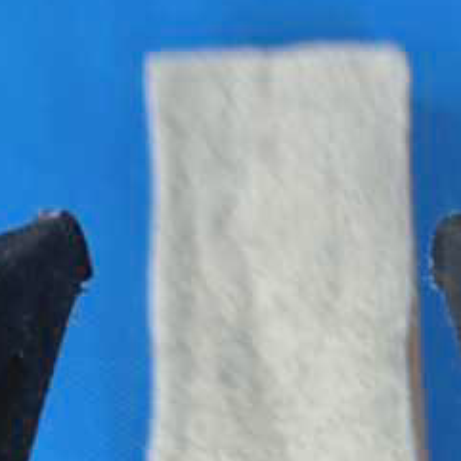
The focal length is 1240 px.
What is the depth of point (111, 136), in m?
0.302
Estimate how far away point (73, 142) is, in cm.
30.3
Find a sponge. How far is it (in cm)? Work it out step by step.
Position in the image: (285, 450)
Opposite edges: (151, 314), (415, 302)
Apparent size = sqrt((415 - 151)**2 + (314 - 302)**2) = 264 px
True size ~ 5.6 cm
Depth = focal length * true size / apparent size = 1240 * 5.6 / 264 = 26.3 cm
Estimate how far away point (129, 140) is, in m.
0.301
